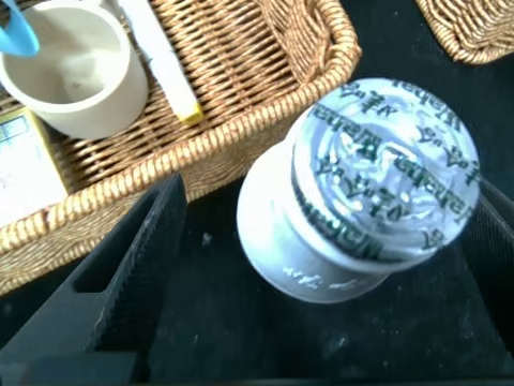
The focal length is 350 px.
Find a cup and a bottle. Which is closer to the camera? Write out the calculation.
Cup: pixel (80, 84), depth ≈ 18.4 cm
Bottle: pixel (359, 196), depth ≈ 6.4 cm
Comparison: 6.4 < 18.4
Closer: bottle
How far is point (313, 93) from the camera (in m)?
0.137
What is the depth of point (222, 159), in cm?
16.2
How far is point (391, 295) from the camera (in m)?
0.190
